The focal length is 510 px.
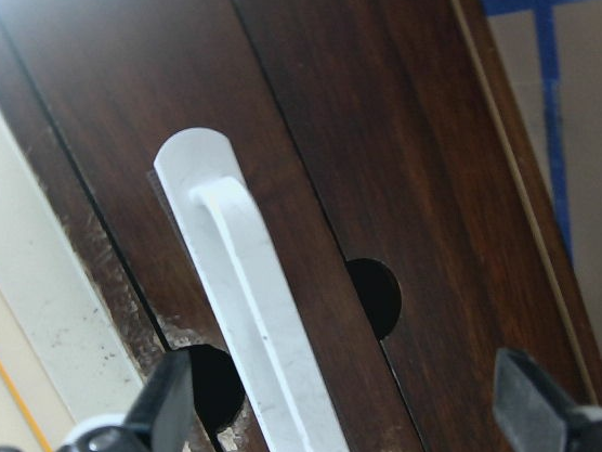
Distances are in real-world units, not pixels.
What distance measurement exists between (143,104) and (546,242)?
0.652ft

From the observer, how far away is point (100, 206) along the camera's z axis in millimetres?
181

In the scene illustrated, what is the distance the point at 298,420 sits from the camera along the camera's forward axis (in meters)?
0.175

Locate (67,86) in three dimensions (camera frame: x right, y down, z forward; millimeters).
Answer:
(-81, -49, 177)

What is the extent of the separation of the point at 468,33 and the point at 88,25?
16.2cm

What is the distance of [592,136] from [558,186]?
0.034m

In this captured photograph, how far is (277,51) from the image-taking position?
20.3 cm

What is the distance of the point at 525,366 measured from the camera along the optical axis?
127 mm

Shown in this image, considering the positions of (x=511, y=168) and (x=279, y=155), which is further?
(x=511, y=168)

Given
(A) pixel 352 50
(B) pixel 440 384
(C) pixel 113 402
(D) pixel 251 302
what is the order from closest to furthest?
1. (D) pixel 251 302
2. (C) pixel 113 402
3. (A) pixel 352 50
4. (B) pixel 440 384

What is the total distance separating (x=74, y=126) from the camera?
0.178 m

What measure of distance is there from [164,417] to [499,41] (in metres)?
0.216

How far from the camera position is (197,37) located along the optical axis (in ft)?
0.631

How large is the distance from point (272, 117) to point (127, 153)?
0.189 ft

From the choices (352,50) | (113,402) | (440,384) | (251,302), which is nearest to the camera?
(251,302)

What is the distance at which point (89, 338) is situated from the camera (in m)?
0.188

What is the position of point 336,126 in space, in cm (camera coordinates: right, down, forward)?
(1.5, -4.2, 21.3)

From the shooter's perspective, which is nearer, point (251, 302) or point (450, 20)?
point (251, 302)

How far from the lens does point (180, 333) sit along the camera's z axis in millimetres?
192

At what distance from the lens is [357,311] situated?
0.219 meters

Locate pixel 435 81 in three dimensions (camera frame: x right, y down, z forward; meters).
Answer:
(0.061, -0.065, 0.228)

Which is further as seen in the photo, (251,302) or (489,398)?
(489,398)

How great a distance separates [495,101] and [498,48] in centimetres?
2.5
